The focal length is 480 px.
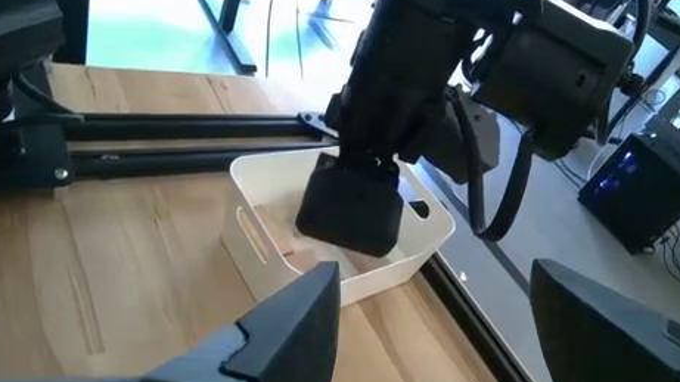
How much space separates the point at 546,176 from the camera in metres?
3.05

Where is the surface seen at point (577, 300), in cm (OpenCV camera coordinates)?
(4.2, 1.9, 8.0)

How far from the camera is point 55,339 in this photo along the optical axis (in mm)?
357

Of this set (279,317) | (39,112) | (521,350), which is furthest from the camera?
(521,350)

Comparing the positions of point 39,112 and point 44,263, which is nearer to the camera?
point 44,263

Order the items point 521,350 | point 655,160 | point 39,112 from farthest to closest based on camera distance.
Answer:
point 655,160
point 521,350
point 39,112

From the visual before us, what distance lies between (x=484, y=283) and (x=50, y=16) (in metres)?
1.92

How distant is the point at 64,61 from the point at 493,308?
167.7 cm

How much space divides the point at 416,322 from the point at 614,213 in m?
2.81

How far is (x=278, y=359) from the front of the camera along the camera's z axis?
0.07 meters

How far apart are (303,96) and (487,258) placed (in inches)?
65.75

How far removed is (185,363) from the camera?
65 millimetres

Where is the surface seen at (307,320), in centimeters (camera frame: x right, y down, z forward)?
(-0.5, 2.1, 7.9)

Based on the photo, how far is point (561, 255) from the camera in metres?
2.38

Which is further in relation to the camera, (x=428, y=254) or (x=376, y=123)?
(x=428, y=254)

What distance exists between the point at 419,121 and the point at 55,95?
42.6cm

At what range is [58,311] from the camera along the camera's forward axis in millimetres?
373

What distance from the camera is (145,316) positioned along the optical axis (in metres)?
0.39

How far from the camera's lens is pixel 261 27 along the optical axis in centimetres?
299.9

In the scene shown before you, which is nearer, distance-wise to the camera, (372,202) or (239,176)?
(372,202)

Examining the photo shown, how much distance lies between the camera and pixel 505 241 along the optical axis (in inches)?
90.79

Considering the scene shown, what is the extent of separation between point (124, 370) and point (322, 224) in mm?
185

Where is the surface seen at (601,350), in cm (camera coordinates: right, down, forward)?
(4.2, 2.6, 7.2)
